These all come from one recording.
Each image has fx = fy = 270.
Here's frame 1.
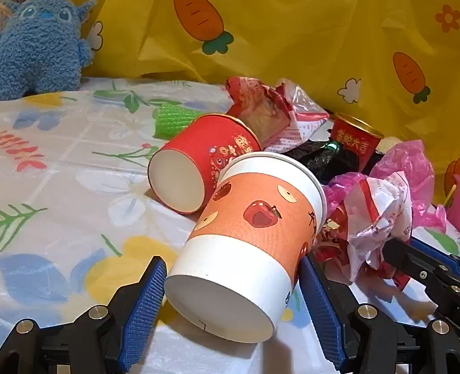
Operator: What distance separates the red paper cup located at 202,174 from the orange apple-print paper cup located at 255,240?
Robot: Around 8.5 cm.
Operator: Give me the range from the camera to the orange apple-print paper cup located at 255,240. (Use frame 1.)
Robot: The depth is 10.5 cm.
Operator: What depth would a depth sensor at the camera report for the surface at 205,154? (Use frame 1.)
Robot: Close to 18.8 cm.
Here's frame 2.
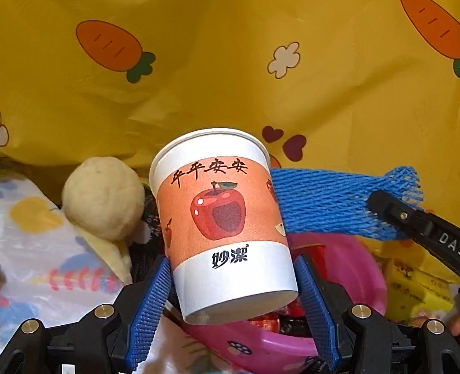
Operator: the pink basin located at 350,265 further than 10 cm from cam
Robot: Yes.
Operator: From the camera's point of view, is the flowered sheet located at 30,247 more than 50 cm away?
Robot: No.
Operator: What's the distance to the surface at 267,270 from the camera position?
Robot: The camera is 9.8 cm from the surface at 267,270.
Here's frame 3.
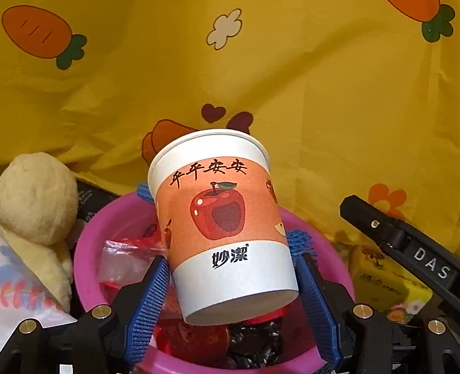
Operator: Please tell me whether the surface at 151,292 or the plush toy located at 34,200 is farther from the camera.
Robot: The plush toy located at 34,200.
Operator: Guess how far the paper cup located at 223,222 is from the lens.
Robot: About 10.6 cm from the camera.
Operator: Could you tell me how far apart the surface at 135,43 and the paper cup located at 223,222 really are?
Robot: I'd say 44.0 cm.
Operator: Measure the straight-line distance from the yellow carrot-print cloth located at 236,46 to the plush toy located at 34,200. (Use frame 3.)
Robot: Just about 35.0 cm.
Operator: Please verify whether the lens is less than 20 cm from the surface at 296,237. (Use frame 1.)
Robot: Yes.
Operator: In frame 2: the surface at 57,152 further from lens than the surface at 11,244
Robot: Yes.
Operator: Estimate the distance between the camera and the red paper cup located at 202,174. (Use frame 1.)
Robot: Looks like 17.9 cm.
